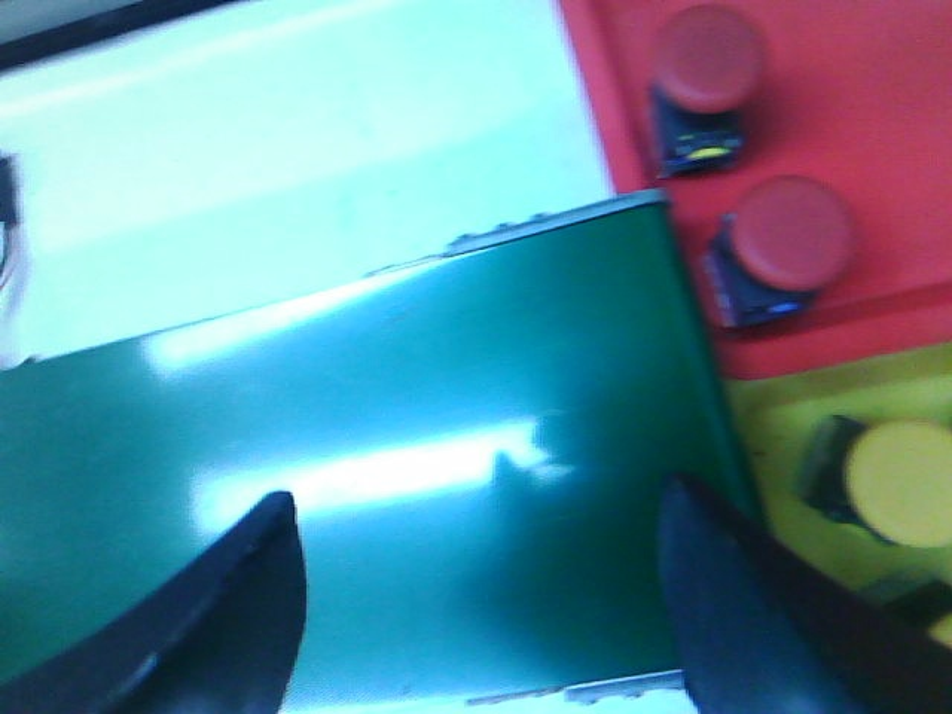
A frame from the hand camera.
How far is the red tray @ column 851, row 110 from where the picture was taken? Use a full sentence. Measured from the camera, the red tray is 0.312 m away.
Am I to the right of the red tray, meaning I should slide left? Reply YES or NO. NO
side-to-side offset of the red button @ column 708, row 52 from fingertips
Use a full sentence. I need to move sideways to line up with the red button @ column 708, row 52, and the move is 0.075 m to the right.
